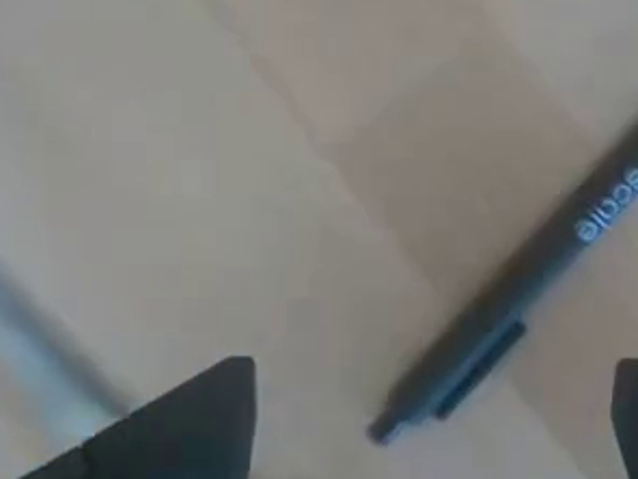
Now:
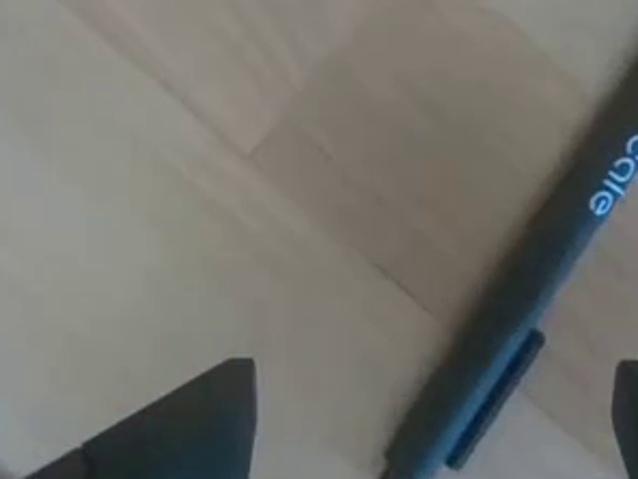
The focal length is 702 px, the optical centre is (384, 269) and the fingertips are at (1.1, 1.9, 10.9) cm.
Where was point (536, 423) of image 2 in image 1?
[509, 396]
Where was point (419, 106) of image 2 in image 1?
[463, 135]
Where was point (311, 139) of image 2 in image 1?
[378, 147]
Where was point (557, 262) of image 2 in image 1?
[544, 270]
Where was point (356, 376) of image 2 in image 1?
[374, 334]
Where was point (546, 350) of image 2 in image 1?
[525, 339]
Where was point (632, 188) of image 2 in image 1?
[614, 226]
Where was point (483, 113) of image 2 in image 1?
[511, 147]
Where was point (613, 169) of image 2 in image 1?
[600, 207]
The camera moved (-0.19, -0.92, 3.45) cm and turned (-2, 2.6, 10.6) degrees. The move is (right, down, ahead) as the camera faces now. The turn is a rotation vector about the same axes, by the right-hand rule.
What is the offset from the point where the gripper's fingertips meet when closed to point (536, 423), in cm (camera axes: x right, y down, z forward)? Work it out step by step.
In image 1: (509, 396)
Lens distortion: small
Without the rotation = (509, 396) rotated by (2, -2.6, -10.6) degrees = (495, 348)
Parallax in y = 348 - 423 = -75 px
Pixels from centre = 348 - 269 = 79 px
Depth = (focal length * move down - pixels from centre * move ahead) / parallax = (702 * (-0.92) - 79 * 3.45) / (-75) = (-645.84 - 272.55) / (-75) = -918.39 / (-75) = 12.2 cm
Right of the camera = (x - centre x) * depth / focal length = (536 - 384) * 12.2 / 702 = 2.6 cm
Down from the camera = (y - centre y) * depth / focal length = (423 - 269) * 12.2 / 702 = 2.7 cm
Offset = (right, down, depth) - fingertips = (2.6, 2.7, 12.2) - (1.1, 1.9, 10.9) = (1.5, 0.8, 1.3) cm
Between the fingers? maybe
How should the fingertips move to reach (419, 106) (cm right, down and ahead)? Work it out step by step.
In image 1: (463, 135)
Lens distortion: small
Without the rotation = (463, 135) rotated by (2, -2.6, -10.6) degrees = (403, 101)
Parallax in x = 403 - 419 = -16 px
Pixels from centre = 403 - 384 = 19 px
Depth = (focal length * move right - pixels from centre * move ahead) / parallax = (702 * (-0.19) - 19 * 3.45) / (-16) = (-133.38 - 65.55) / (-16) = -198.93 / (-16) = 12.4 cm
Right of the camera = (x - centre x) * depth / focal length = (419 - 384) * 12.4 / 702 = 0.6 cm
Down from the camera = (y - centre y) * depth / focal length = (106 - 269) * 12.4 / 702 = -2.9 cm
Offset = (right, down, depth) - fingertips = (0.6, -2.9, 12.4) - (1.1, 1.9, 10.9) = (-0.5, -4.8, 1.5) cm
Between the fingers? no
